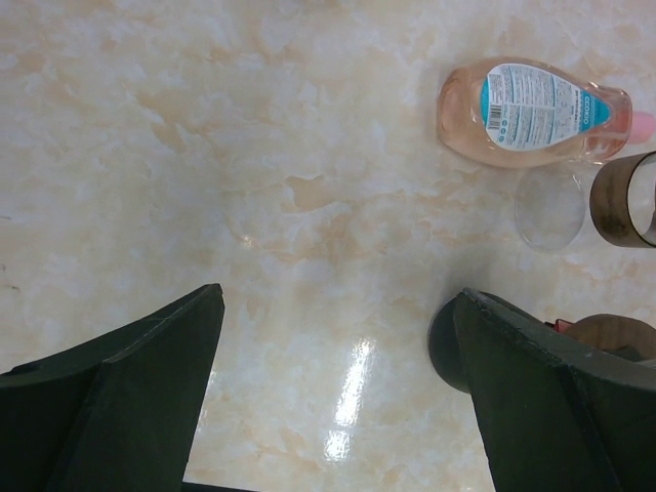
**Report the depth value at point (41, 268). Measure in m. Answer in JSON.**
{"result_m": 0.277}

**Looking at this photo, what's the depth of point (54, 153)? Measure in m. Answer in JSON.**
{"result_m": 0.277}

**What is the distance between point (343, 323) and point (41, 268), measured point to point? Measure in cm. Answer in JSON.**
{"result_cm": 22.6}

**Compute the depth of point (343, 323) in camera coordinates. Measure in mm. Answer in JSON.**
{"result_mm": 335}

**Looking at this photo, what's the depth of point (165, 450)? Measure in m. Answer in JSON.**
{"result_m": 0.103}

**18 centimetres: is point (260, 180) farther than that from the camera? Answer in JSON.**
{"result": true}

